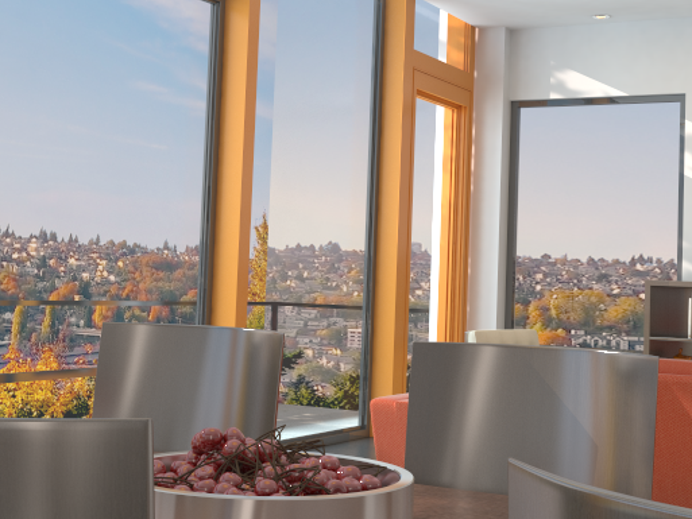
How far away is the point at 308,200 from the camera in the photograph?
302 inches

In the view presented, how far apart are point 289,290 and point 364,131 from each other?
4.74ft

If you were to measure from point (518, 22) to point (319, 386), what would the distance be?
11.1 feet

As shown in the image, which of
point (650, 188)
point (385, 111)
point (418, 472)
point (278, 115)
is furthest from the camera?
point (650, 188)

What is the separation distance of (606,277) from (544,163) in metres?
1.03

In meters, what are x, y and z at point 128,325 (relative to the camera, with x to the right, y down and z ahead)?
(-0.48, 0.15, 2.69)

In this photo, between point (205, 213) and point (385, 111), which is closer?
point (205, 213)

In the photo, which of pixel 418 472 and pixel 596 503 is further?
pixel 418 472

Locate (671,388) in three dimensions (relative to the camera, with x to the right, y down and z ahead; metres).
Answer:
(1.09, 0.43, 4.02)

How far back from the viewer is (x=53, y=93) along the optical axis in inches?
221

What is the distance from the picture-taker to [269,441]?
1.72 meters

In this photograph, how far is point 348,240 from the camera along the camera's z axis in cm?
815

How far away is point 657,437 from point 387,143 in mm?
4650

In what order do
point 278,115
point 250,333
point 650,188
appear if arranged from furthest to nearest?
1. point 650,188
2. point 278,115
3. point 250,333

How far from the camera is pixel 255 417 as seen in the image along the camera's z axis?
99.9 inches

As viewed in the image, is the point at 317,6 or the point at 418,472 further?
the point at 317,6

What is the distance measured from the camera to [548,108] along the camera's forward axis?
944 cm

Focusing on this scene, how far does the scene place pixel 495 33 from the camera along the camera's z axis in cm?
947

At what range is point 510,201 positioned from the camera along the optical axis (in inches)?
376

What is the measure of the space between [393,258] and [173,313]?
2.30 m

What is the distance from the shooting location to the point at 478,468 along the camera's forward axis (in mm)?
2292

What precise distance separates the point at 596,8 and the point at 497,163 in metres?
1.46

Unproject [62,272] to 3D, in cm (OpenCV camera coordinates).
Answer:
(-135, 6, 572)
